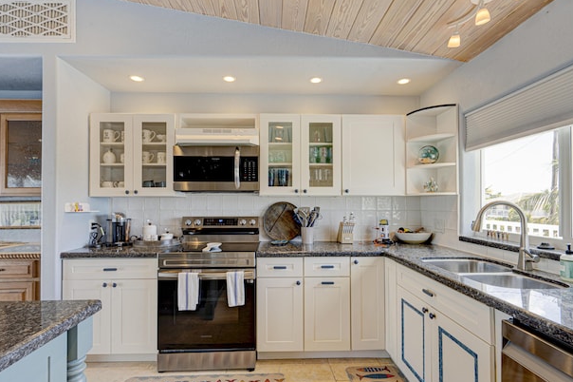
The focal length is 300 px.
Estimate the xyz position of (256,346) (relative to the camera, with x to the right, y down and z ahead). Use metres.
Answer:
(-0.24, 1.26, 2.41)

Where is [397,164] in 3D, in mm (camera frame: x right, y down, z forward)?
(1064, -248, 2870)

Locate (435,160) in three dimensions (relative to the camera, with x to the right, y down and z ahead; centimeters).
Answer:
(137, -28, 275)

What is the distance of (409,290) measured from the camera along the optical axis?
2069 millimetres

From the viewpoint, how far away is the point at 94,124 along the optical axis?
2.73 meters

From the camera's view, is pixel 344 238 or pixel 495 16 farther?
pixel 344 238

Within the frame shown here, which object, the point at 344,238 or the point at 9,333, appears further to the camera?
the point at 344,238

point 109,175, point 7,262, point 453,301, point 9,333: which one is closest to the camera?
point 9,333

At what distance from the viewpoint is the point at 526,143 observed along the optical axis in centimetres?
207

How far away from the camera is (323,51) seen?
91.1 inches

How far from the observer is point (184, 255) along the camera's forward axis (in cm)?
237

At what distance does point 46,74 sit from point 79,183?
89 centimetres

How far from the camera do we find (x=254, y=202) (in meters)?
3.08

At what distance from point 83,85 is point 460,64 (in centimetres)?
320

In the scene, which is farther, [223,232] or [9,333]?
[223,232]

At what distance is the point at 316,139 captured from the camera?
9.48 feet

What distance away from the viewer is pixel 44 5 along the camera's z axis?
2313mm

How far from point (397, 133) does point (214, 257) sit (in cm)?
202

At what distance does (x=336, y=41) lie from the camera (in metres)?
2.31

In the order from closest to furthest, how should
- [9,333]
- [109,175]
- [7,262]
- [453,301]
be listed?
[9,333], [453,301], [7,262], [109,175]

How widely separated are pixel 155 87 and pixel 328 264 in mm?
2355

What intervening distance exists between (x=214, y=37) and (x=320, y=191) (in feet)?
5.15

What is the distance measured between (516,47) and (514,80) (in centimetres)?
20
